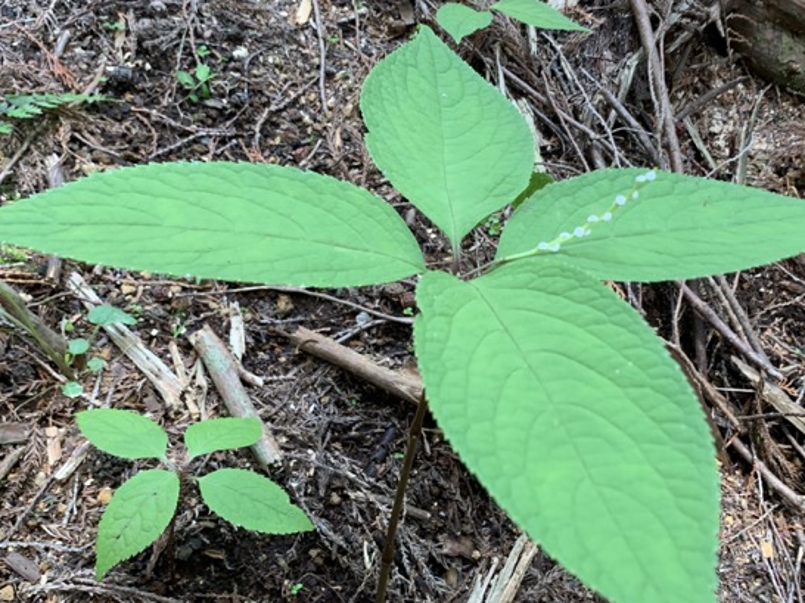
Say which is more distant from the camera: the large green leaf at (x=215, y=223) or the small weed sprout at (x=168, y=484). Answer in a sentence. In this photo, of the large green leaf at (x=215, y=223) and the small weed sprout at (x=168, y=484), the more distant one is the small weed sprout.
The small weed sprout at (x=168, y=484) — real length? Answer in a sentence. The span of the small weed sprout at (x=168, y=484) along its longest direction is 92 mm.
